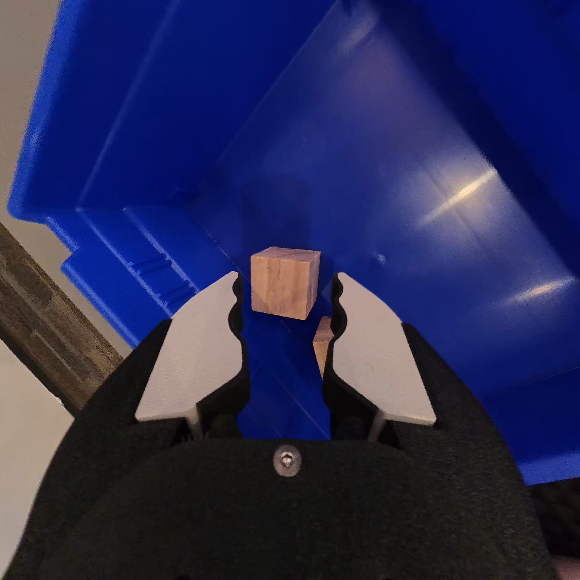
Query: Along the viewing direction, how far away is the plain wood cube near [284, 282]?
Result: 153 millimetres
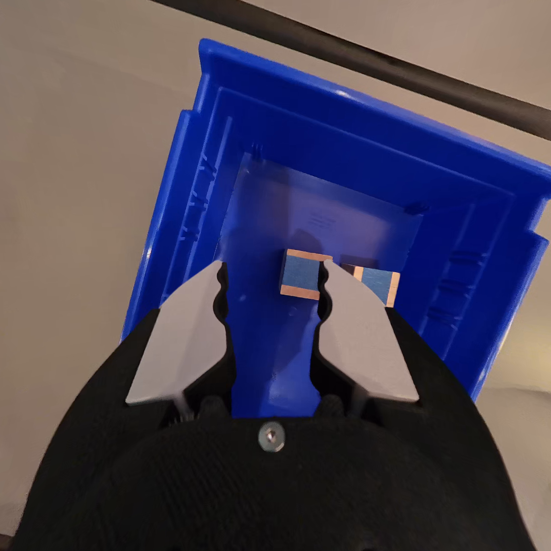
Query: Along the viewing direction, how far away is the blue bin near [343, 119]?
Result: 134 millimetres
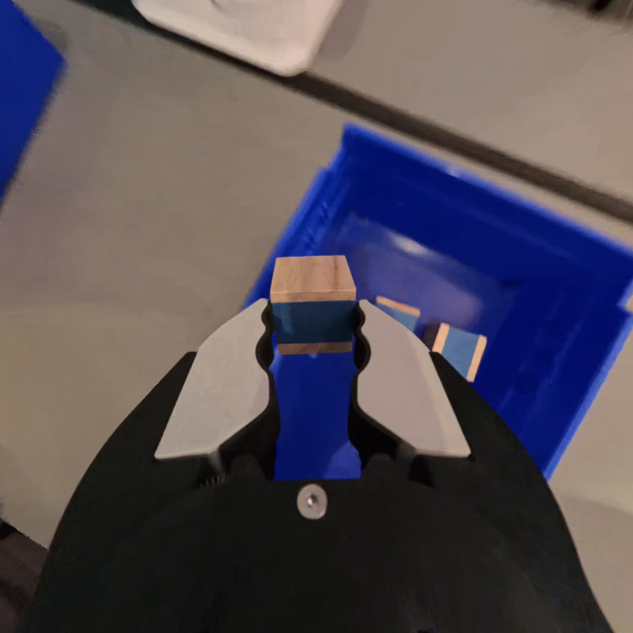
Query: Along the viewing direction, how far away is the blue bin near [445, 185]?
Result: 182 millimetres
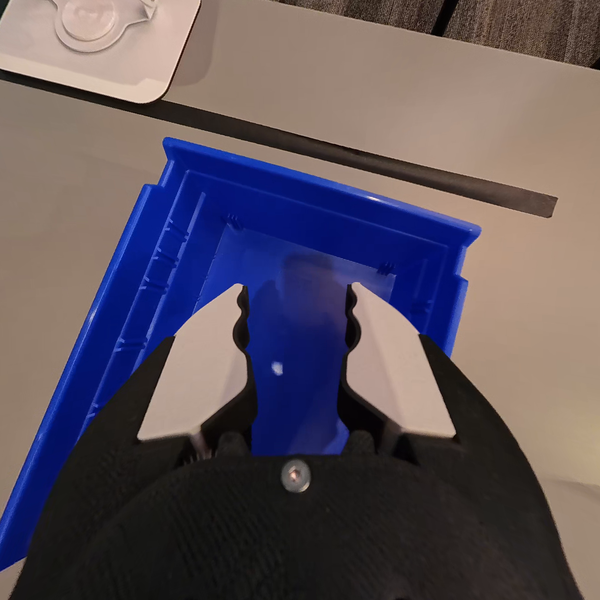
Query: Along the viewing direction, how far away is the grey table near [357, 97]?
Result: 280 millimetres
